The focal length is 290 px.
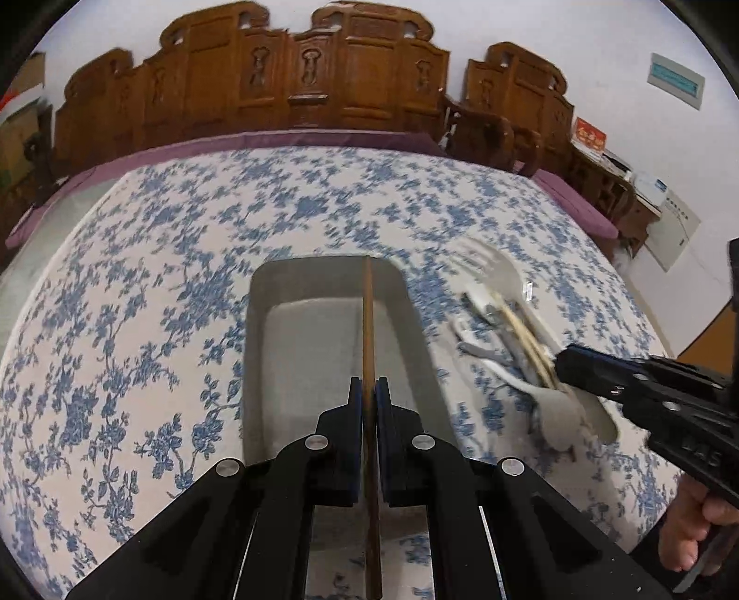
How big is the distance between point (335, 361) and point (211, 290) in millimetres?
151

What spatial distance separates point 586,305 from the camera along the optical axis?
13.19 inches

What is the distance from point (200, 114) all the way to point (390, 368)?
131.7cm

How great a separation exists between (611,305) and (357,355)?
43.0 cm

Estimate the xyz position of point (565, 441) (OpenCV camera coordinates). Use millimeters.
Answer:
(184, 129, 196)

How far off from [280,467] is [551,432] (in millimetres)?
231

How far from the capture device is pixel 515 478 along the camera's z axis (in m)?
0.058

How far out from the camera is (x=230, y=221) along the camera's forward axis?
0.343 metres

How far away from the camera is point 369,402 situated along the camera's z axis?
0.368 ft

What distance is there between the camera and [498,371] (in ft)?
0.797

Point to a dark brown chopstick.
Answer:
[368,324]

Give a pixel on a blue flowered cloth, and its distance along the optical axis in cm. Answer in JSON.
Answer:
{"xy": [183, 287], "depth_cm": 25.9}

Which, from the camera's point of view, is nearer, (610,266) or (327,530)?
(327,530)

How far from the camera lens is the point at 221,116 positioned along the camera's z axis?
91.9 cm

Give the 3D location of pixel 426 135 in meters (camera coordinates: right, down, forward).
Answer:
(0.250, -0.724, 1.095)

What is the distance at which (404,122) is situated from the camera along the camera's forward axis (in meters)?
1.078

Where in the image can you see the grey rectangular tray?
[258,324]

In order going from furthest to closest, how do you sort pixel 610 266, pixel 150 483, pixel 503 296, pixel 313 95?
pixel 313 95 → pixel 610 266 → pixel 503 296 → pixel 150 483

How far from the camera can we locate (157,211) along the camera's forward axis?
0.352 meters

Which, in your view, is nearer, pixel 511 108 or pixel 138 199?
pixel 138 199
